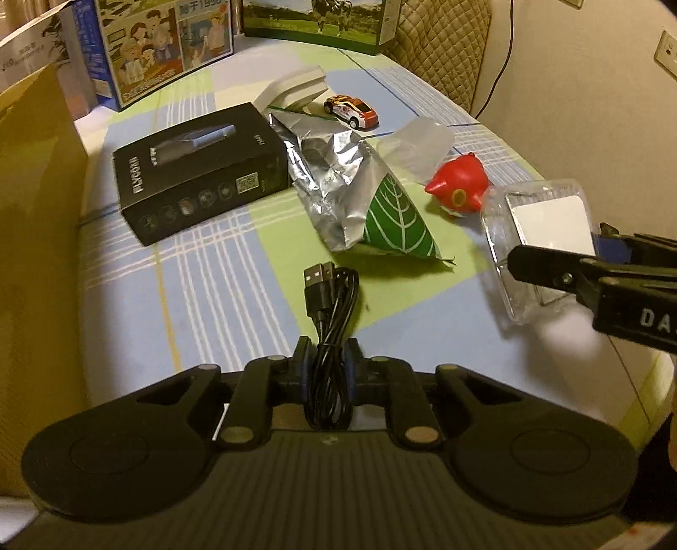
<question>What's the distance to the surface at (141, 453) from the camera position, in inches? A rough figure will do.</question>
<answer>2 inches</answer>
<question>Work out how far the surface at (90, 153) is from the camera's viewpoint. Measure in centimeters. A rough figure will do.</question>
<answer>27 centimeters</answer>
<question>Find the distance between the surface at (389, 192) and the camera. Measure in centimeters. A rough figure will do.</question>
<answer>20 centimeters</answer>
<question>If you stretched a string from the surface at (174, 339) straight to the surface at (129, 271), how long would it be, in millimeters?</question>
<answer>68 millimeters</answer>
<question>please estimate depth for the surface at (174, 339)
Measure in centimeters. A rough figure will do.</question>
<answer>17 centimeters</answer>
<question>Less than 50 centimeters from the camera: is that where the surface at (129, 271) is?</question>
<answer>yep</answer>
